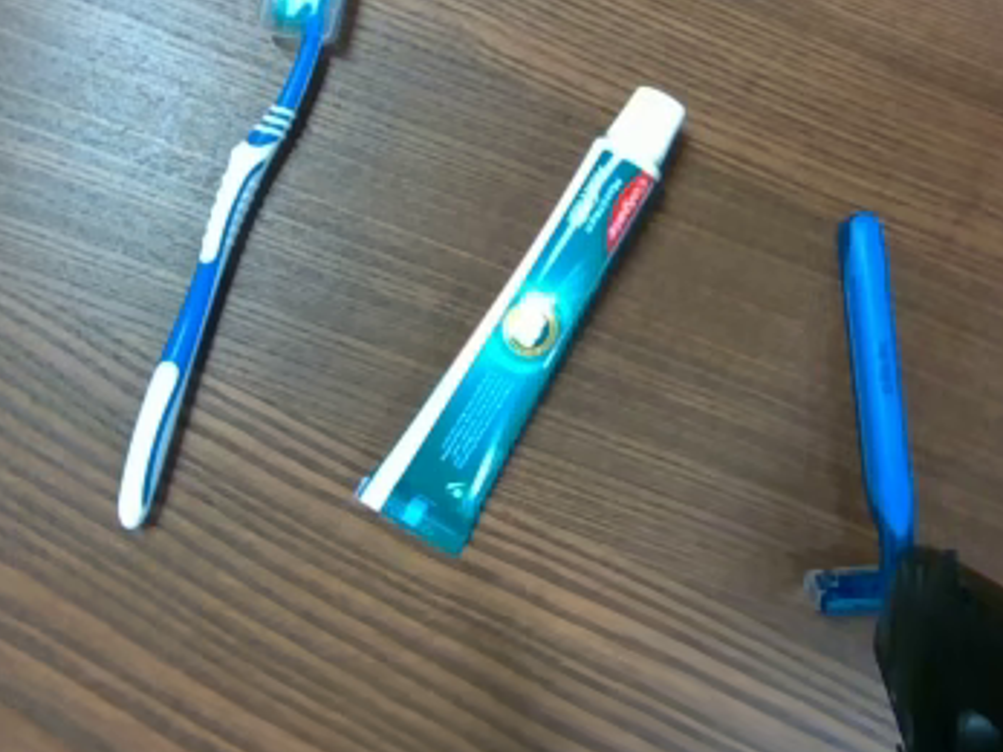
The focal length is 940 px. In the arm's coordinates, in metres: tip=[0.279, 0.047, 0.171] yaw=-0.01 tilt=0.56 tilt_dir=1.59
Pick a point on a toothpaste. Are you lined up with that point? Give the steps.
Toothpaste: at (423, 490)
Going straight down, the gripper lands at: (442, 441)
Offset right in the picture ≈ -0.005 m
Offset up in the picture ≈ -0.014 m
Picture right, in the arm's axes = (cos(yaw), sin(yaw)) = (cos(-0.01), sin(-0.01)) = (1.000, -0.010)
Picture up, in the arm's axes = (-sin(yaw), cos(yaw)) = (0.010, 1.000)
Move = offset right × picture right + offset up × picture up = -0.005 × (1.000, -0.010) + (-0.014) × (0.010, 1.000) = (-0.005, -0.014) m
Target = tip + move = (0.279, 0.047) + (-0.005, -0.014) = (0.274, 0.033) m
Length of the move = √((-0.005)² + (-0.014)²) = 0.015 m
Lined up (within 0.02 m)? 0.015 < 0.02, so yes
